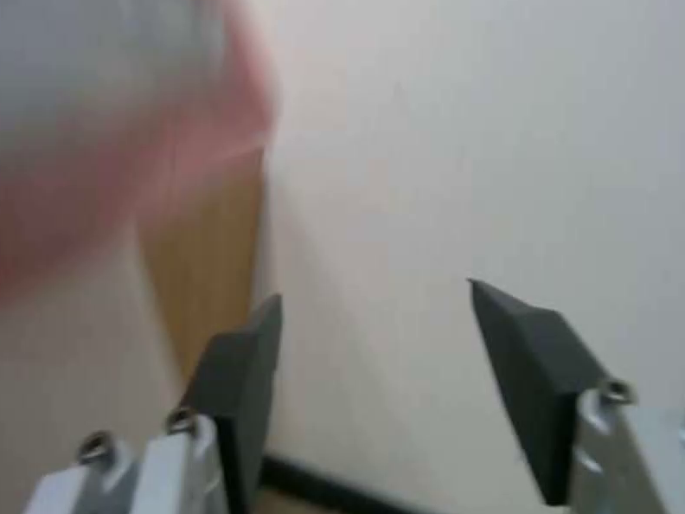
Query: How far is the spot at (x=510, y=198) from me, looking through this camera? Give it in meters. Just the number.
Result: 0.581
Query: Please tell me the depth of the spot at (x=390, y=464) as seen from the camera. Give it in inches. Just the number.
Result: 27.5
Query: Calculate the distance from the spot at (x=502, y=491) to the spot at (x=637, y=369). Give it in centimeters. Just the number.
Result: 24.7
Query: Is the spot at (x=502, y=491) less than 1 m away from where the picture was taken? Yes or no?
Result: Yes.
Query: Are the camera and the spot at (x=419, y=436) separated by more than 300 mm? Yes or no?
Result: Yes.
